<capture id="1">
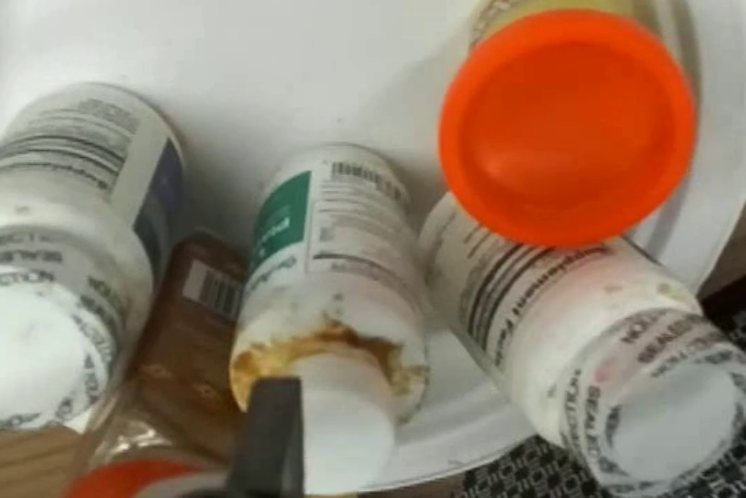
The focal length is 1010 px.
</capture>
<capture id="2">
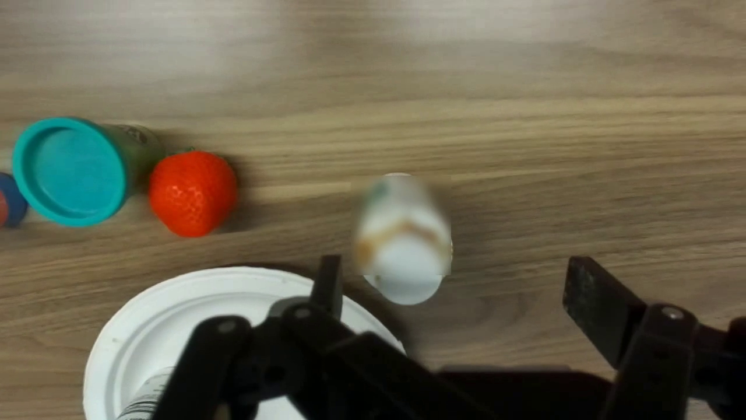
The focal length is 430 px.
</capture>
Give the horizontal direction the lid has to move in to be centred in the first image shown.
left
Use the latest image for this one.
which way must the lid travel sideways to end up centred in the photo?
right
